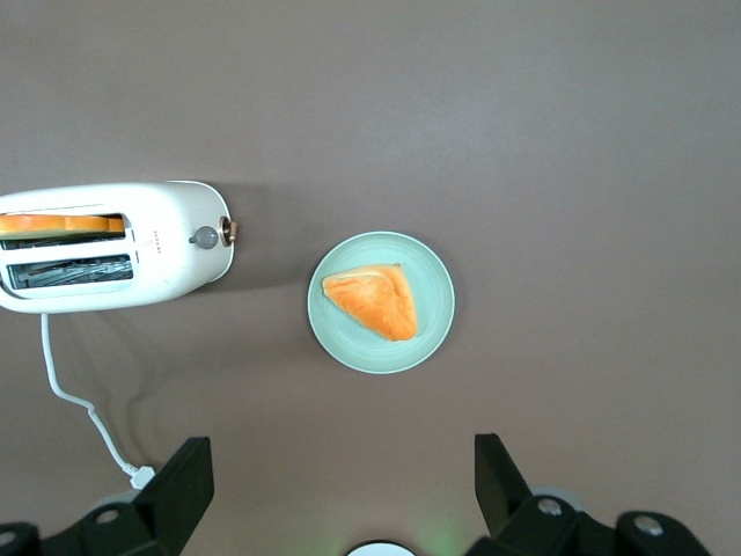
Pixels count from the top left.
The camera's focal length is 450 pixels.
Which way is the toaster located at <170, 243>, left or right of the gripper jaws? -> The answer is left.
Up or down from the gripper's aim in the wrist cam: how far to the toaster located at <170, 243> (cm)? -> Should be 5.0 cm up.
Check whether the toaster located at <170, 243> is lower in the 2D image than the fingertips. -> No.
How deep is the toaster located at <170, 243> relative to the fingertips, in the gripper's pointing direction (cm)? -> The toaster located at <170, 243> is 30.2 cm ahead.
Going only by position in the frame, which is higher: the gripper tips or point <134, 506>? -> In the frame, the gripper tips appear higher than point <134, 506>.
